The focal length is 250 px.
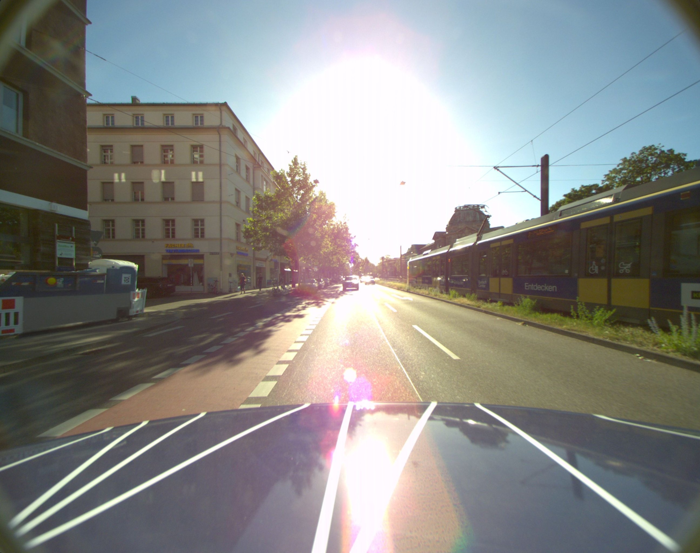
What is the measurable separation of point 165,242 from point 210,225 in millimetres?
4373

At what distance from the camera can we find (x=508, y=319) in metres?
7.87

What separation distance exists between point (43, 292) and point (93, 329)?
1701 mm

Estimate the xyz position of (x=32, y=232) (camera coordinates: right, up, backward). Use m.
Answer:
(-11.51, 1.68, -8.87)

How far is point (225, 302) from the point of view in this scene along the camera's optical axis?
1642 centimetres

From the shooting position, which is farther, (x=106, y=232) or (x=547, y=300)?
(x=106, y=232)

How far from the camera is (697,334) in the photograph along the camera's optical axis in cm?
427

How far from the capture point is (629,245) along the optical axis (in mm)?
5415

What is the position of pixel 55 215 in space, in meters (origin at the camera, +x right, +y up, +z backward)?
(-11.32, 2.45, -9.40)

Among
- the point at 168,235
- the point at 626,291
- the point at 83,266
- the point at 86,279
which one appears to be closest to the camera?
the point at 626,291

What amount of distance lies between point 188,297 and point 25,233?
1092 centimetres

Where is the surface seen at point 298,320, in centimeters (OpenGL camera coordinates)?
(-211, -161, -969)

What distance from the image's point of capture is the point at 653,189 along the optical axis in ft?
16.9

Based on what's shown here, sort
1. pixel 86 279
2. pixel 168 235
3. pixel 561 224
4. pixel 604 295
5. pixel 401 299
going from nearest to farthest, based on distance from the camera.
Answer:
pixel 604 295 < pixel 561 224 < pixel 86 279 < pixel 401 299 < pixel 168 235

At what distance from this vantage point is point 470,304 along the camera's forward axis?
10980 millimetres

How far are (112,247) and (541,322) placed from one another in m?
31.7

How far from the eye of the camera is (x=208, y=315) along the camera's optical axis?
38.1 feet

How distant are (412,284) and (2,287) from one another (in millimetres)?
23369

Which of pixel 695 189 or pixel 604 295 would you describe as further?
pixel 604 295

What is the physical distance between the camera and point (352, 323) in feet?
28.5

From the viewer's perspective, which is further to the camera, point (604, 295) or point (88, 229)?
point (88, 229)

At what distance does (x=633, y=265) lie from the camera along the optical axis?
5.36 m

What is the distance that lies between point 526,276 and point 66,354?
13.0 m
